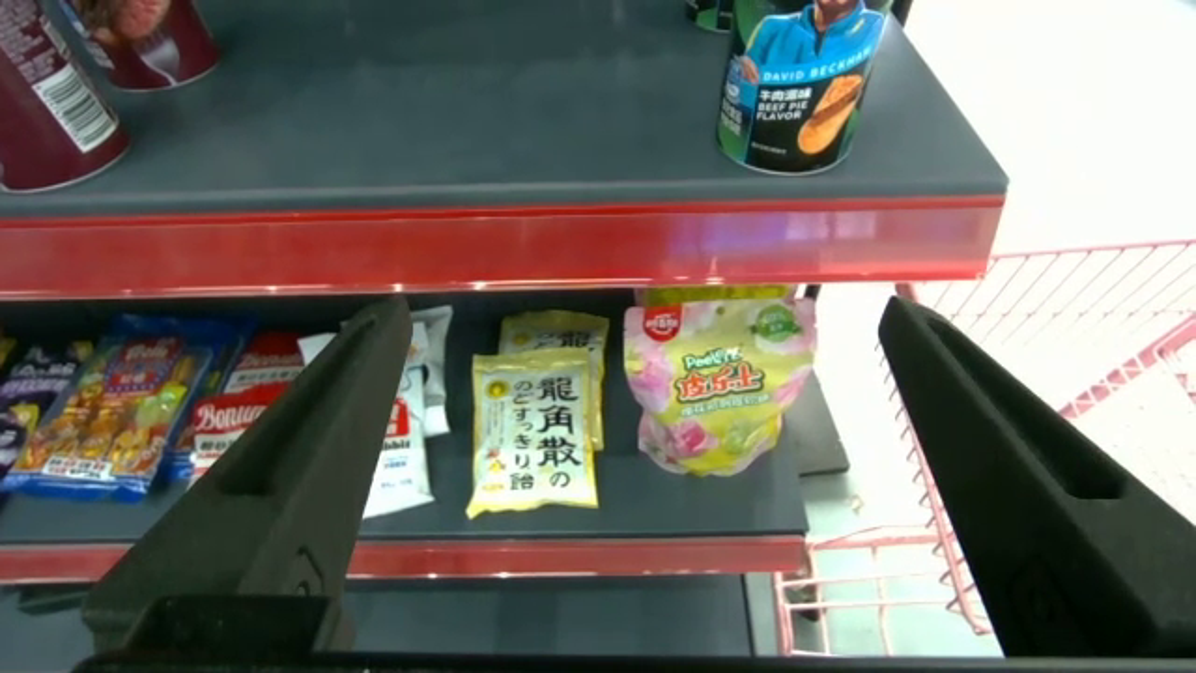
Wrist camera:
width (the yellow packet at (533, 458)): 133 mm
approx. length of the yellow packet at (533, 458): 187 mm
